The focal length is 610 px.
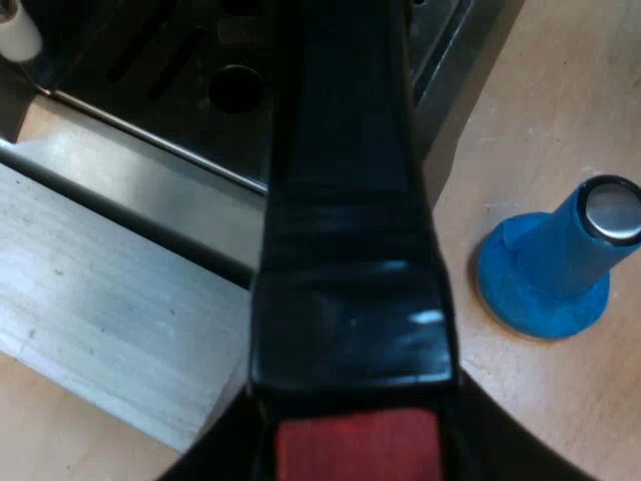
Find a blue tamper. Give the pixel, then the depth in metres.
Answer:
(545,266), 0.216 metres

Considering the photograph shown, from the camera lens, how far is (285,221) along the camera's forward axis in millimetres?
90

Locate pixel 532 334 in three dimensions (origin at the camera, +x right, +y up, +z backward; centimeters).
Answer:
(7.8, -3.0, -23.4)

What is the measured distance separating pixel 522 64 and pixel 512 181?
0.207 feet

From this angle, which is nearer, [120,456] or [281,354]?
[281,354]

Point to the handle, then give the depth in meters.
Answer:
(341, 200), 0.090 meters

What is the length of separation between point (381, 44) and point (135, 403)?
127 mm

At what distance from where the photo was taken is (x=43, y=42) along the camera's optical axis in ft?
0.649

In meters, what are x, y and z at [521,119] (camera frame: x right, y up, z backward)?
(0.088, 0.062, -0.277)

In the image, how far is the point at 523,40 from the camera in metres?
0.293

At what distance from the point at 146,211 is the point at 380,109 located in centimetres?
12.3

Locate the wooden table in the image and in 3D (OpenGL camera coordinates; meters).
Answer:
(561, 90), at (0.108, 0.077, -0.284)

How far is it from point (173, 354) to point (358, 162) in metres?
0.113

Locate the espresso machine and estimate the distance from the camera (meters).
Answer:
(190, 195), 0.200 meters

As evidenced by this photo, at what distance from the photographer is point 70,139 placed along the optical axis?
0.206m

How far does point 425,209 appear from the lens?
0.090 meters

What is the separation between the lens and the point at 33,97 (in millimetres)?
209

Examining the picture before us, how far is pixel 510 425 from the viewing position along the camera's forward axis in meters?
0.084

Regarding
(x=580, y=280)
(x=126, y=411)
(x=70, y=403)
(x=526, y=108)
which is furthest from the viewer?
(x=526, y=108)

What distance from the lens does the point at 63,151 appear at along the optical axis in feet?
0.674

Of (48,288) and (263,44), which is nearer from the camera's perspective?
(48,288)
